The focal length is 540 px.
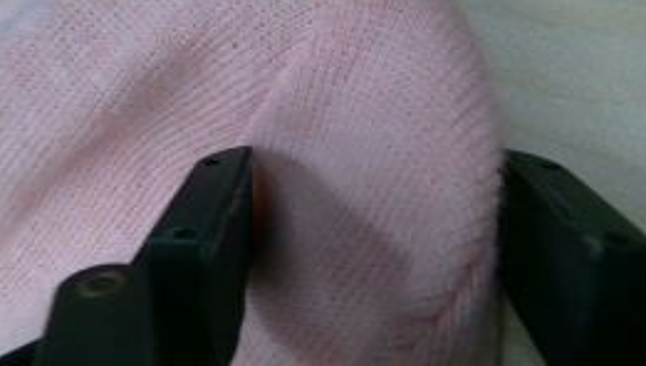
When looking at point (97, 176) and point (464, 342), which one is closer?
point (464, 342)

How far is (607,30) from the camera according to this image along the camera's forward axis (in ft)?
0.359

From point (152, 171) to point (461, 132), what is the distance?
0.061 meters

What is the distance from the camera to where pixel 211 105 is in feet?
0.327

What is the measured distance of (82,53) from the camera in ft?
0.384

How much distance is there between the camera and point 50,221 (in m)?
0.117

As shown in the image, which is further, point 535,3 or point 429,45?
point 535,3

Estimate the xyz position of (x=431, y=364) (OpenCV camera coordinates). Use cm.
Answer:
(1.5, 2.5, 7.7)

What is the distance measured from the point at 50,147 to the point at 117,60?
2.2 cm

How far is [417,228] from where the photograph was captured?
0.084 metres

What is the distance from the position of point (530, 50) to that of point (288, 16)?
0.055 metres

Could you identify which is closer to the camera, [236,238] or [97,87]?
[236,238]

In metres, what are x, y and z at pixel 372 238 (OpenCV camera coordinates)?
(0.008, 0.009, 0.087)

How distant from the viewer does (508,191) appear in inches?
3.45

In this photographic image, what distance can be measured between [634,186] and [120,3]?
0.105 metres

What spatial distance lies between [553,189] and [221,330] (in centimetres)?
5.2

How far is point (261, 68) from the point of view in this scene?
0.096 m

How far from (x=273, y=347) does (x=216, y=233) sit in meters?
0.030

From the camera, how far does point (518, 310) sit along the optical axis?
0.285 feet

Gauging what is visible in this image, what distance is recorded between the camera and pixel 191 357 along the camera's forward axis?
7.3 centimetres

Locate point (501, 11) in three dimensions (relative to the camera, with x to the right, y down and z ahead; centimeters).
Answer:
(3.9, -3.8, 11.7)
